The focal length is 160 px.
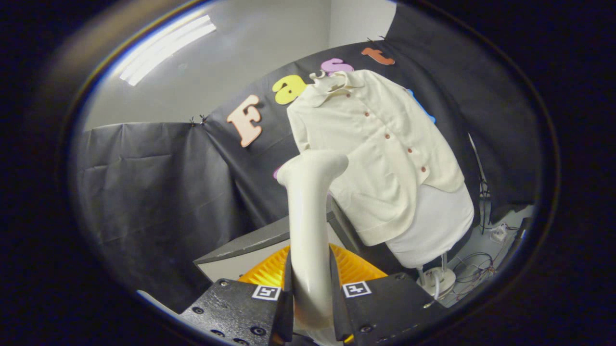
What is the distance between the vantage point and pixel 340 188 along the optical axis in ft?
1.37

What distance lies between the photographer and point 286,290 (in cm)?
7.0

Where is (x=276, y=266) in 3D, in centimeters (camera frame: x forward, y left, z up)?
(9.8, 2.6, -7.5)

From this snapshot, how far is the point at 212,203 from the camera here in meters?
0.66

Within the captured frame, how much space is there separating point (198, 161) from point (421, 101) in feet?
4.52

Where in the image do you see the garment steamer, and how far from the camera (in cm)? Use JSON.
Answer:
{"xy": [310, 206], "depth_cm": 13.3}

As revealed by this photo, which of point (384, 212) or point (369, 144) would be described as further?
point (369, 144)

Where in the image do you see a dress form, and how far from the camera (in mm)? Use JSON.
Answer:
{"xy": [433, 226], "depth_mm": 338}

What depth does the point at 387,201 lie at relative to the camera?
0.39 metres

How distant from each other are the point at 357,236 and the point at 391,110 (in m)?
0.46

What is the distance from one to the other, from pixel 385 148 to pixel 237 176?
0.78 m

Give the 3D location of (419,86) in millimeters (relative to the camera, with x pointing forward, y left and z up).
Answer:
(652, -694, 687)

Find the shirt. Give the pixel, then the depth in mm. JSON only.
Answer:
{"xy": [370, 144], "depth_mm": 415}

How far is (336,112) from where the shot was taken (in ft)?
1.46

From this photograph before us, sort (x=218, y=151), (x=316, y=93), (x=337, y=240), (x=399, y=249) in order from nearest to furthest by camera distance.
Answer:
(x=337, y=240), (x=399, y=249), (x=316, y=93), (x=218, y=151)

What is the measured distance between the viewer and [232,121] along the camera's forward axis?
876 mm

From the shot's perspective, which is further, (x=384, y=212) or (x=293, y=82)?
(x=293, y=82)

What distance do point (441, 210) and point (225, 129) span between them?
1.21 m

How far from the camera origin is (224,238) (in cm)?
60.2

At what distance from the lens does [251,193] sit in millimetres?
833
